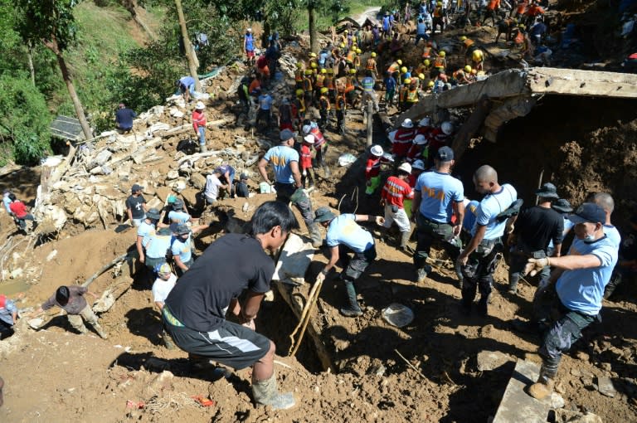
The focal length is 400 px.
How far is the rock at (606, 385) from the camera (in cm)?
375.0
